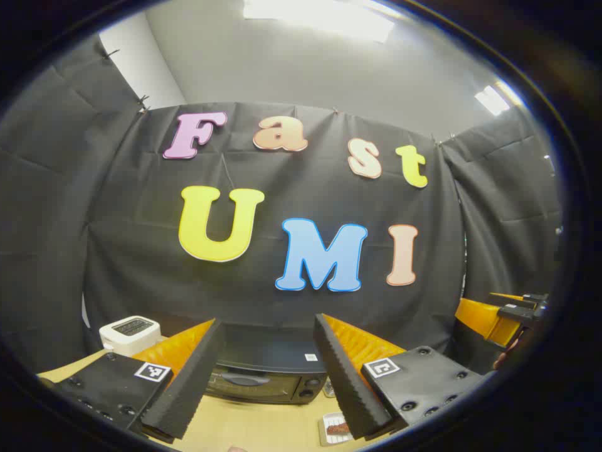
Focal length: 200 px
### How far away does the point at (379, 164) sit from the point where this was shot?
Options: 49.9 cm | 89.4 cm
89.4 cm

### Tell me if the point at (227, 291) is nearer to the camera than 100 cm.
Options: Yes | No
Yes

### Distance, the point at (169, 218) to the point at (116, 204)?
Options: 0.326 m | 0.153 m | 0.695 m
0.326 m

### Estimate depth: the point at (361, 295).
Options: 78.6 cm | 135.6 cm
78.6 cm

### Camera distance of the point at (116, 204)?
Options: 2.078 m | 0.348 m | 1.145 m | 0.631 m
0.631 m

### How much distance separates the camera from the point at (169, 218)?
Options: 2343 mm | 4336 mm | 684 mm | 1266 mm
684 mm

